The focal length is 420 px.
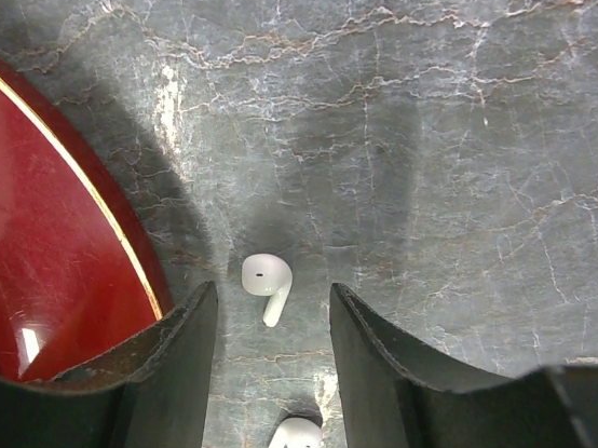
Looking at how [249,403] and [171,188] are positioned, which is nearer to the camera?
[171,188]

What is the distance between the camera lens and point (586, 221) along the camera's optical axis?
14.6 centimetres

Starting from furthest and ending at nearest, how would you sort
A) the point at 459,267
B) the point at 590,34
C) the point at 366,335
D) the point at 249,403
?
1. the point at 249,403
2. the point at 459,267
3. the point at 590,34
4. the point at 366,335

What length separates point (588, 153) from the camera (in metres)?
0.138

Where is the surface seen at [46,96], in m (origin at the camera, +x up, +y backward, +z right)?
(0.044, -0.141, -0.087)

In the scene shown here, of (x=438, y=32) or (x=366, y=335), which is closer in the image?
(x=366, y=335)

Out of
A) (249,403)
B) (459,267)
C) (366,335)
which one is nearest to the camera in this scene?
(366,335)

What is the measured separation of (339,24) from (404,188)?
5.6 centimetres

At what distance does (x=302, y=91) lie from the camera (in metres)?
0.136

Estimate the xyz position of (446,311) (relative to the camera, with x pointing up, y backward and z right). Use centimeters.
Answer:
(-3.3, -16.1, 5.6)

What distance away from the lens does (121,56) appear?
0.443 ft

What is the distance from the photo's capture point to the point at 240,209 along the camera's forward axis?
0.152 metres

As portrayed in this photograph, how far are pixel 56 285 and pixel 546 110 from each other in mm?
187

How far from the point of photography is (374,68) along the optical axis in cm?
13.2

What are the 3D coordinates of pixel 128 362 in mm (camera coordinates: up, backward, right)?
(-27, -80, -33)

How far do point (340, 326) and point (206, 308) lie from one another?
0.040 m

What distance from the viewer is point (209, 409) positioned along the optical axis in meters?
0.187

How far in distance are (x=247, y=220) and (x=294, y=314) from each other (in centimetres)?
4.3

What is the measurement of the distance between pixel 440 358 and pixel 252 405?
0.124 m

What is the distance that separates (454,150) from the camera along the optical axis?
14.0cm

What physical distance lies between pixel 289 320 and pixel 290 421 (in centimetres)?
5.0

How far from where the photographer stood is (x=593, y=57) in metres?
0.128

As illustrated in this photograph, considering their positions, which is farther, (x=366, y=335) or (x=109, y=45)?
(x=109, y=45)
